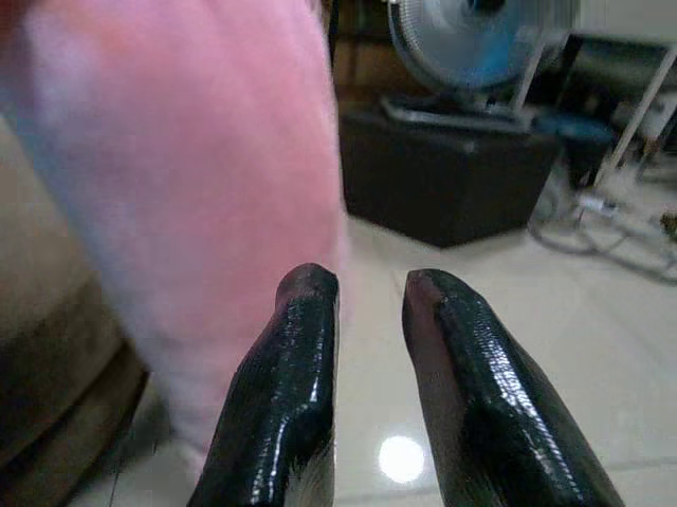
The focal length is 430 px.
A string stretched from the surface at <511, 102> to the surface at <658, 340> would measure 68.4 centimetres.
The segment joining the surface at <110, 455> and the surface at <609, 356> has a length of 92.4 centimetres.
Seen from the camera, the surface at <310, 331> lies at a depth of 6.7 centimetres.
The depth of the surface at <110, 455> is 62.0 centimetres.
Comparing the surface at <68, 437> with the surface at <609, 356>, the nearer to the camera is the surface at <68, 437>.
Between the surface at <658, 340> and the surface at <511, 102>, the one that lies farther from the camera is the surface at <511, 102>.
